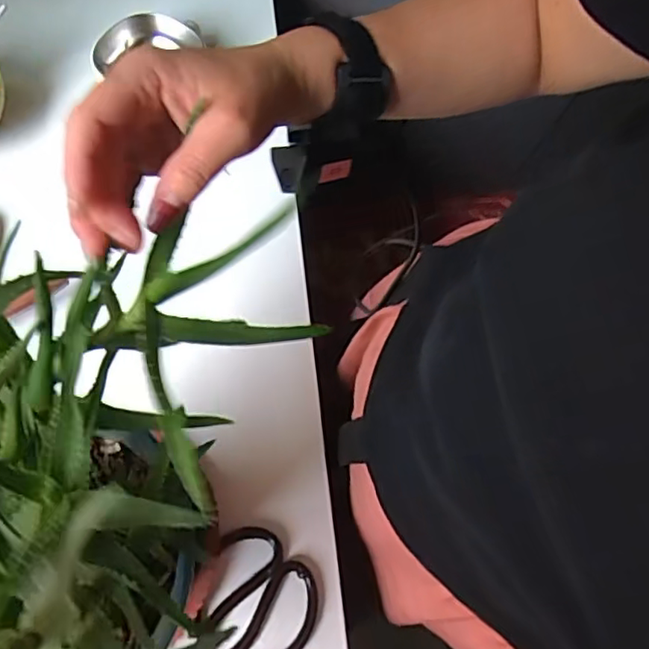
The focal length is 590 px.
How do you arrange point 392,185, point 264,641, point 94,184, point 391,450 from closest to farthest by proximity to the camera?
point 94,184 → point 391,450 → point 264,641 → point 392,185

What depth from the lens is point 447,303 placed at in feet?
1.318

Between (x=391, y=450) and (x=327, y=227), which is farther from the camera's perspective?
(x=327, y=227)

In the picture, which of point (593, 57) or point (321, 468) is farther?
point (321, 468)

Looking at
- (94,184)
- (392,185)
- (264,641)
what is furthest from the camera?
(392,185)

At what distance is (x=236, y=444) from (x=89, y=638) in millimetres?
259

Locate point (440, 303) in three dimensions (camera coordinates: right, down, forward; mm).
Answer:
(75, -17, 409)

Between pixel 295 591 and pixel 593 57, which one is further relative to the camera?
pixel 295 591

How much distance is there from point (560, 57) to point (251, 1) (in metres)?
0.785

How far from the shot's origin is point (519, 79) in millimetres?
375

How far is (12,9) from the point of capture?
80.1 centimetres

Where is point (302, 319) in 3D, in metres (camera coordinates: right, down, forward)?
(-0.028, -0.009, 0.663)

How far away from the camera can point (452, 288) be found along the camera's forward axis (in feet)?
1.318

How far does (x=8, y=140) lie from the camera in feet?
2.171

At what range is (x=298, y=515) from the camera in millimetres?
554

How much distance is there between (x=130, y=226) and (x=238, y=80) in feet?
0.273

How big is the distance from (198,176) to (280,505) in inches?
14.85

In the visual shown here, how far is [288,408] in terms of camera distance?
1.822 feet

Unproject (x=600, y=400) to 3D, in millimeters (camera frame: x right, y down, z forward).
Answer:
(145, 37, 348)

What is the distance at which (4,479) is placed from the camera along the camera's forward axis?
25.1cm

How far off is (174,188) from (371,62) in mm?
139

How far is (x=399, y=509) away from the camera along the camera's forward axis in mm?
423

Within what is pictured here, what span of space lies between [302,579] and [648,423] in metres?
0.311
